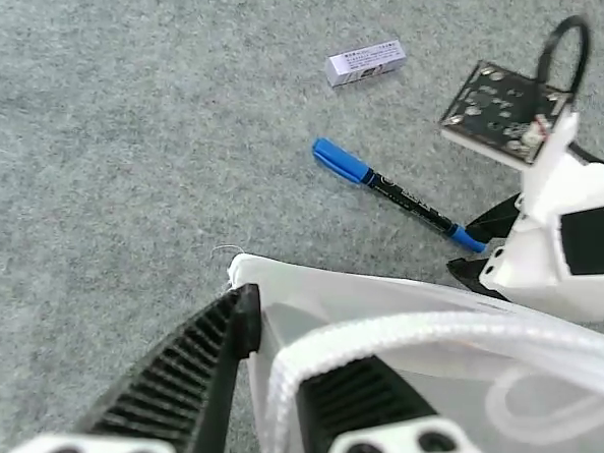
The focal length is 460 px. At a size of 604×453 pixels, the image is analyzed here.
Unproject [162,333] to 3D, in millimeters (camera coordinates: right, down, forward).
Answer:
(-77, 59, 253)

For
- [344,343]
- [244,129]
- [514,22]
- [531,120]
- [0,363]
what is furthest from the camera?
[514,22]

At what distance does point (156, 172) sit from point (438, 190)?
179 millimetres

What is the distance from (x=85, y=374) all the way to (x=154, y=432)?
0.186 metres

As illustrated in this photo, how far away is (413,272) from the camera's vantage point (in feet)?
0.975

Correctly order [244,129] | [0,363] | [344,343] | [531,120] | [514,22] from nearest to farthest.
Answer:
[344,343]
[531,120]
[0,363]
[244,129]
[514,22]

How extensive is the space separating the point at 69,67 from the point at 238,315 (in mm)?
211

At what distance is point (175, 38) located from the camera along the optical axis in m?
0.274

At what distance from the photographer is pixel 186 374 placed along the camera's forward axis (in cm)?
9.6

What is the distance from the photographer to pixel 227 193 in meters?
0.271

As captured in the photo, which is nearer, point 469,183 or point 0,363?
point 0,363

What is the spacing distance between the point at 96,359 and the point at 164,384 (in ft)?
0.571

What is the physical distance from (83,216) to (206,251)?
2.71 inches

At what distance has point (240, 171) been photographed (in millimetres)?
274

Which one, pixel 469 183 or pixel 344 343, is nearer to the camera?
pixel 344 343

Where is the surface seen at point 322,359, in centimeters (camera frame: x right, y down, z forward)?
(0.4, 2.8, 9.8)

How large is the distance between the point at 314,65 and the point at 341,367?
0.236 metres

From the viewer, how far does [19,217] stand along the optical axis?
0.242 m

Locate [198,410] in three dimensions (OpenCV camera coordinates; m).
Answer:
(-0.020, 0.035, 0.088)

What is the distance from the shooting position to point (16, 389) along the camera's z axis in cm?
23.1

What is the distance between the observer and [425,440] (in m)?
0.078

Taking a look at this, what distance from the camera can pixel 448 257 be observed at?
0.306 meters
